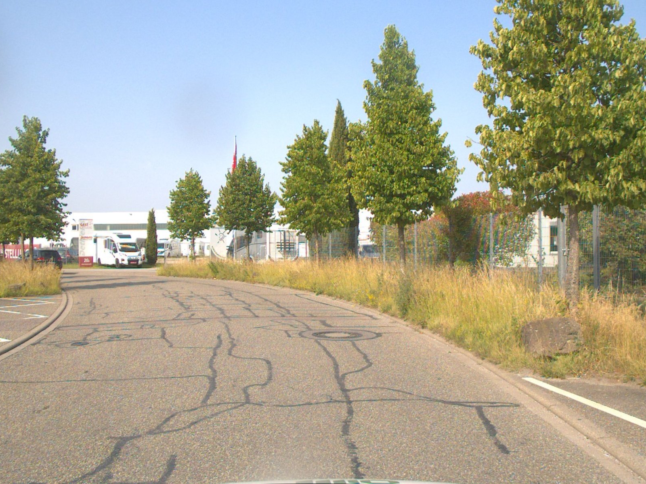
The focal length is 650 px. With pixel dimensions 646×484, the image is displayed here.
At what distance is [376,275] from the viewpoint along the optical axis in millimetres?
16473

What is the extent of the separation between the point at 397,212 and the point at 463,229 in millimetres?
4911

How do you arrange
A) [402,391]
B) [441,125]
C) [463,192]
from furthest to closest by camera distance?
1. [463,192]
2. [441,125]
3. [402,391]

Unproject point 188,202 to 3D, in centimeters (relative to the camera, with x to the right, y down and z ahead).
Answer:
(-766, -216, 3698)

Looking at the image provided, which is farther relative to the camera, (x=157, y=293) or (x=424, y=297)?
(x=157, y=293)

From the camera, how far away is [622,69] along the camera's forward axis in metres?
8.33

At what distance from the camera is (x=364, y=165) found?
15707 millimetres

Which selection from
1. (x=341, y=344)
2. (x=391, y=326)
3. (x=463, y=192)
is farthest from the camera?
(x=463, y=192)

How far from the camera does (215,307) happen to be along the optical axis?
15.5m

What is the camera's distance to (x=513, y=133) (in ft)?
29.0

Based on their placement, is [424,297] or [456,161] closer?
[424,297]

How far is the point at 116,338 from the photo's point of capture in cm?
1078

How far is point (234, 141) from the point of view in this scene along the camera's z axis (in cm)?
3961

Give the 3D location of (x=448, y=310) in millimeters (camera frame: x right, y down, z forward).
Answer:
(2155, 1128, 11236)

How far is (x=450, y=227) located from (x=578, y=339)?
1224 centimetres

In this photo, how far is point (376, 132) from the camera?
15.8m

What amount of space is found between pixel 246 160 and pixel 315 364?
2367cm

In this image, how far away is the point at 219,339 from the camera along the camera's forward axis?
33.9ft

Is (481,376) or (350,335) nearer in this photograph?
(481,376)

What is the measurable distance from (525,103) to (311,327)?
17.4ft

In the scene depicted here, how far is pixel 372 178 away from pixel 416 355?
714 centimetres

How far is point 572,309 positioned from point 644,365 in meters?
1.86

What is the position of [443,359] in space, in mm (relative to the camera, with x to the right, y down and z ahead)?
(1589, 1485, 8630)
